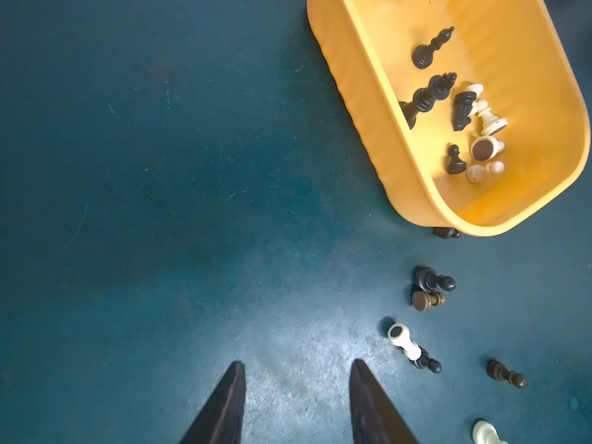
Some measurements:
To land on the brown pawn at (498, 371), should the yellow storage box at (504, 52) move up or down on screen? down
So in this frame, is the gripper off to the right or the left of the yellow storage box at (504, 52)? left
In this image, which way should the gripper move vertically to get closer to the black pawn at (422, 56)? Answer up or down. up
